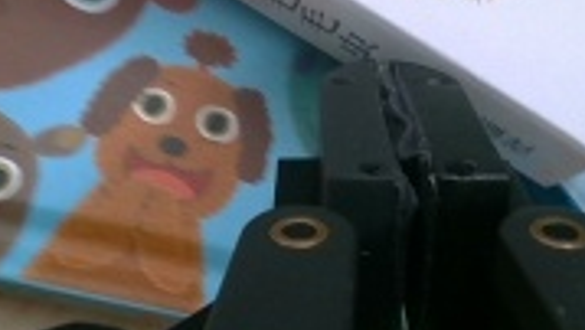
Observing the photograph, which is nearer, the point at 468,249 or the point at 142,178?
the point at 468,249

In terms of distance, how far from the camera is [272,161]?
0.366 feet

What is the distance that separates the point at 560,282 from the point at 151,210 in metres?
0.061

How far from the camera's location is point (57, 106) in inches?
4.14

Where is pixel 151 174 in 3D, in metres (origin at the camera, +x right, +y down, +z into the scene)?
(-0.021, 0.001, 0.106)

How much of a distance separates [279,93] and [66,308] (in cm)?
4.8

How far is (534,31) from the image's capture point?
10.6 centimetres

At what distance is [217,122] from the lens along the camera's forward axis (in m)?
0.111

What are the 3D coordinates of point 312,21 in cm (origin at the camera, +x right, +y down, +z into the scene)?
(0.3, -2.1, 10.5)

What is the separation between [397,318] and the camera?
3.08 inches

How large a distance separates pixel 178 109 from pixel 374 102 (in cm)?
3.5

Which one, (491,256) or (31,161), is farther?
(31,161)

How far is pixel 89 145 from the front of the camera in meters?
0.105

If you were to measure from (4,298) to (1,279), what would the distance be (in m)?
0.021

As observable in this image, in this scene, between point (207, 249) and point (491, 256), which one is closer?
point (491, 256)

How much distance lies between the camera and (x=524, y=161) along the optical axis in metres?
0.101

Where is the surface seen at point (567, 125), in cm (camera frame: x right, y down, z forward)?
(4.1, -0.6, 10.3)

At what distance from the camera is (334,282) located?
0.064m

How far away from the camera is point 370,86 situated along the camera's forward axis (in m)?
0.092

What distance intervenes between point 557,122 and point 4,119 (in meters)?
0.080

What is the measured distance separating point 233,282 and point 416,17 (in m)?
0.046
